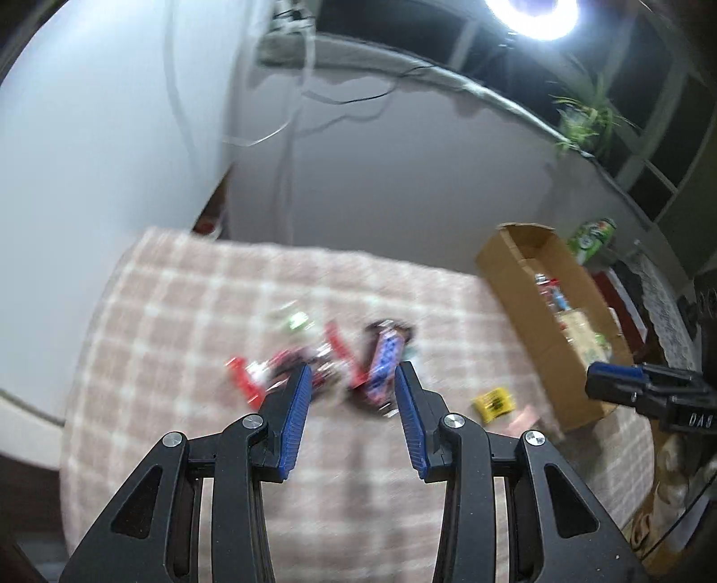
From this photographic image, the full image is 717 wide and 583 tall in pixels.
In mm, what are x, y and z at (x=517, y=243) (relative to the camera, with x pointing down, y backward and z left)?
(-78, -341, -236)

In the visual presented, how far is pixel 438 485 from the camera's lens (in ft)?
0.560

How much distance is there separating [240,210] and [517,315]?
695mm

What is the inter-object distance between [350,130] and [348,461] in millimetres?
600

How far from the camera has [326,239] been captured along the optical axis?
779mm

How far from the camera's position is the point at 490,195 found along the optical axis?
65.3 cm

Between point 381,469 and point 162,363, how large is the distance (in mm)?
184

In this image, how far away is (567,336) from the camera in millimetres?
211

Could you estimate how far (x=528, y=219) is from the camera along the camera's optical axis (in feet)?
2.345

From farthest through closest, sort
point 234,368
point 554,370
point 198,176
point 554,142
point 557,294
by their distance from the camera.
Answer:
point 554,142, point 198,176, point 557,294, point 554,370, point 234,368

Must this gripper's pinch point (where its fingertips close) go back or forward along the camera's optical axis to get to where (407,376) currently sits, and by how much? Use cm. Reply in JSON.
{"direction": "back", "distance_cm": 2.5}

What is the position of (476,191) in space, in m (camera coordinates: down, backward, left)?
(-0.284, -0.646, -0.327)

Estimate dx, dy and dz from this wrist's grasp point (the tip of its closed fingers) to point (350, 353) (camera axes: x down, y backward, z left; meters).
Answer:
(0.011, -0.091, 0.002)

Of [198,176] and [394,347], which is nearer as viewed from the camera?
[394,347]

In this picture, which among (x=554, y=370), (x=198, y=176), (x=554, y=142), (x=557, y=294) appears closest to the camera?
(x=554, y=370)

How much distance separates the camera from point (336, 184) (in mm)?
638

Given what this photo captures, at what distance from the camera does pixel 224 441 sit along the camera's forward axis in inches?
2.65

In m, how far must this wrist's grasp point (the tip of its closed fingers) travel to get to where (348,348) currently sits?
0.094

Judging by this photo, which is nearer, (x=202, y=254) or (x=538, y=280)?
(x=202, y=254)

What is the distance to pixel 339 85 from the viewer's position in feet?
1.445

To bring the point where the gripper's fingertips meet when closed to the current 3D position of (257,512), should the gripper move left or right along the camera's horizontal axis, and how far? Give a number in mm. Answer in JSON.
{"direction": "left", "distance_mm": 23}

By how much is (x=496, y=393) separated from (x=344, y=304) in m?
0.167

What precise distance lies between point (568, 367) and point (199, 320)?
1.144ft

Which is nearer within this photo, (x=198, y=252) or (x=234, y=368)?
(x=234, y=368)

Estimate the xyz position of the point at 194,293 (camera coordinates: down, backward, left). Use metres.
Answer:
(-0.004, -0.214, 0.140)

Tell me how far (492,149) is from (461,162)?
9.1 centimetres

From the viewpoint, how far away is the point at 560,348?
22.0cm
